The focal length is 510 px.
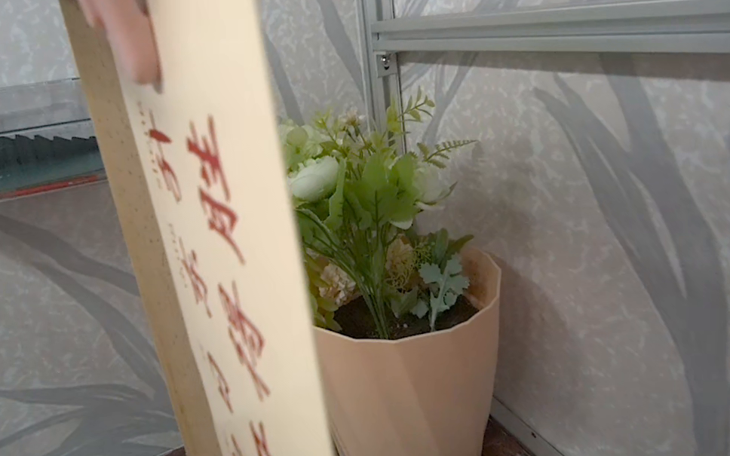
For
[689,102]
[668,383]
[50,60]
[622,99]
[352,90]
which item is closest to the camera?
[689,102]

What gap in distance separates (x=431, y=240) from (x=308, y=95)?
22.5cm

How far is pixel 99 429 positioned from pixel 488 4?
2.013 feet

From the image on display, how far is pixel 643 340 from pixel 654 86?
190mm

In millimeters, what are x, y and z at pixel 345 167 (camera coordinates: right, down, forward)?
(-19, -47, 419)

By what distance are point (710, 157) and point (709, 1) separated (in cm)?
10.2

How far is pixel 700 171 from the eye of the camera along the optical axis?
0.357 m

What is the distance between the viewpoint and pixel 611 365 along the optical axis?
0.467m

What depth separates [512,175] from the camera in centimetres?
50.8

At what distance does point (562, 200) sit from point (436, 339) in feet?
0.544

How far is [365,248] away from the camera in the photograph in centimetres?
46.5

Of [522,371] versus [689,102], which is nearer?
[689,102]

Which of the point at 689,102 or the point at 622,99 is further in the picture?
the point at 622,99

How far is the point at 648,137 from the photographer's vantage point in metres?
0.380

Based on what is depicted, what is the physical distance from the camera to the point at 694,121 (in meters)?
0.351

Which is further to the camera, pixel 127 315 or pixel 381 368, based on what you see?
pixel 127 315

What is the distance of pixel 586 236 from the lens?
45.2cm

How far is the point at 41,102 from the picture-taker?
1.547ft

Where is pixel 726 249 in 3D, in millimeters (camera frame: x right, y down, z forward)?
(237, 13, 358)

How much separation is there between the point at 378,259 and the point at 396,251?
4.4cm

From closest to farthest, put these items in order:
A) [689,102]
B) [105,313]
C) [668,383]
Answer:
1. [689,102]
2. [668,383]
3. [105,313]

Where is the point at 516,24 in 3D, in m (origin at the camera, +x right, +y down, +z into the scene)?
(0.119, -0.153, 0.413)

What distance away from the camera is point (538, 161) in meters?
0.473
